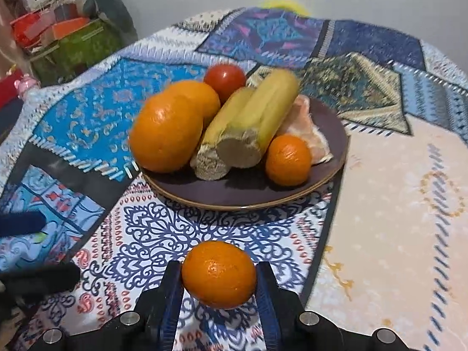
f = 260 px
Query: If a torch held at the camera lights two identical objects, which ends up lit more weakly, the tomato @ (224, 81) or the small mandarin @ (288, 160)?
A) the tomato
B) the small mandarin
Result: A)
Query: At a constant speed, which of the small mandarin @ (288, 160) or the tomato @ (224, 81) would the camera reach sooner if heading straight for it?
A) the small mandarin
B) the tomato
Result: A)
